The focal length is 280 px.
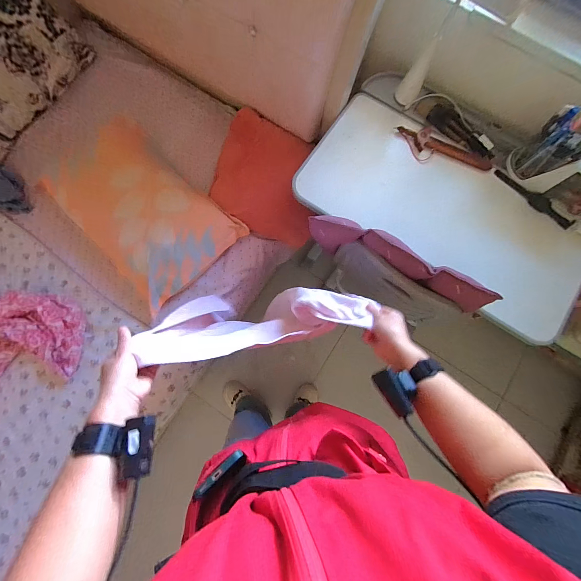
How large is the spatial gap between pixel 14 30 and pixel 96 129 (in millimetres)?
334

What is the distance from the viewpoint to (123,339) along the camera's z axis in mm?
440

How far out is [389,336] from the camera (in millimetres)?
464

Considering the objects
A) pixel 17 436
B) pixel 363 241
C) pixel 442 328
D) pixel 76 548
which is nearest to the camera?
pixel 76 548

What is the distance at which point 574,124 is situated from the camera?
650 millimetres

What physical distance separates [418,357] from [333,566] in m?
0.312

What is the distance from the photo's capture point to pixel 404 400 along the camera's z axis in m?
0.403

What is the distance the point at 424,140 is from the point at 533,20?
0.753 metres

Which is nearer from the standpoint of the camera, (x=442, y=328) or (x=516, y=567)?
(x=516, y=567)

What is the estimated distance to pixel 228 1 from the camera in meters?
0.684

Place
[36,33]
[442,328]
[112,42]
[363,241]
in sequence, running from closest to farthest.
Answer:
1. [363,241]
2. [36,33]
3. [112,42]
4. [442,328]

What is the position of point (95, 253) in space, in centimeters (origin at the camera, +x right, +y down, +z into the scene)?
(-64.4, -12.1, 91.8)

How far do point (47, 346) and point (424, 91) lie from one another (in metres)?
1.316

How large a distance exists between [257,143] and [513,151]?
2.417 ft

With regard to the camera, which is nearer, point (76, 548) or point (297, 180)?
point (76, 548)

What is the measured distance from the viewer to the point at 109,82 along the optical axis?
1022 millimetres

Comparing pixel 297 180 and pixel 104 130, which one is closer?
pixel 297 180

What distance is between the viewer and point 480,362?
1.383 m

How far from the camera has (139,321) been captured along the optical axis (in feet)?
2.852

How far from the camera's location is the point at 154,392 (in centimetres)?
83.9

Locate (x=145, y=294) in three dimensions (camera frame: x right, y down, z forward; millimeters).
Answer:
(-443, 13, 850)

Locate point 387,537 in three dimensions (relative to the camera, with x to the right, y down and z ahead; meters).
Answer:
(0.071, 0.180, 0.203)

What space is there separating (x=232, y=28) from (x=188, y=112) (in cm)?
35.4
